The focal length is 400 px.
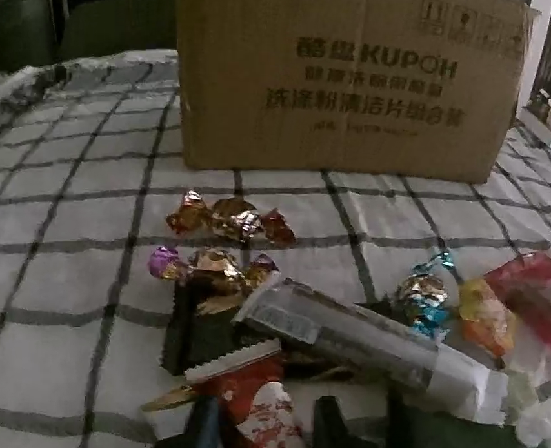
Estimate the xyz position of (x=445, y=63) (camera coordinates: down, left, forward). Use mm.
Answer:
(-107, -106, 224)

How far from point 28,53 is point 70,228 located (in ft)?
5.597

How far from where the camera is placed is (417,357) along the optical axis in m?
0.127

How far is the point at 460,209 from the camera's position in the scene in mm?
254

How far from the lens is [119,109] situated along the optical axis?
0.375m

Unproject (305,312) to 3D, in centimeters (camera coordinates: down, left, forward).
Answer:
(3.2, -1.1, 14.1)

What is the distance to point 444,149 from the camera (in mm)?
266

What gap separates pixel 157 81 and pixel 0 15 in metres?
1.526

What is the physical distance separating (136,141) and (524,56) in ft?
0.979

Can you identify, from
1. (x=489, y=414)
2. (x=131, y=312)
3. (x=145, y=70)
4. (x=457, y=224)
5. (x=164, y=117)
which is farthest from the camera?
(x=145, y=70)

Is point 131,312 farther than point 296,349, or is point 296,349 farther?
point 131,312

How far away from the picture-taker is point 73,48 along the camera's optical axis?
25.75 inches

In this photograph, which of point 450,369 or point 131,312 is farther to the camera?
point 131,312

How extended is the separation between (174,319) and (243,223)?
67mm

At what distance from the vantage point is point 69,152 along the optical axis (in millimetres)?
295

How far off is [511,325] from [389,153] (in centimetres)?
14.7

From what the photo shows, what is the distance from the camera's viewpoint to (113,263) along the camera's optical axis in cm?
18.8

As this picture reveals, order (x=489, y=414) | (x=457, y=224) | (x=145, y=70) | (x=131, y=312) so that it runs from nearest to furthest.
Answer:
(x=489, y=414), (x=131, y=312), (x=457, y=224), (x=145, y=70)

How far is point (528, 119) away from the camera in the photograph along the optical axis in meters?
1.989

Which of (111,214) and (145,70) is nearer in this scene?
(111,214)

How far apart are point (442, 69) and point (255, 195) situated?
0.146 m

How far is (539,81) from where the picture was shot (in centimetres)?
197.4

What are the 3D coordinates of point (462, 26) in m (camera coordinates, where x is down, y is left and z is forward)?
(-0.130, -0.114, 0.208)
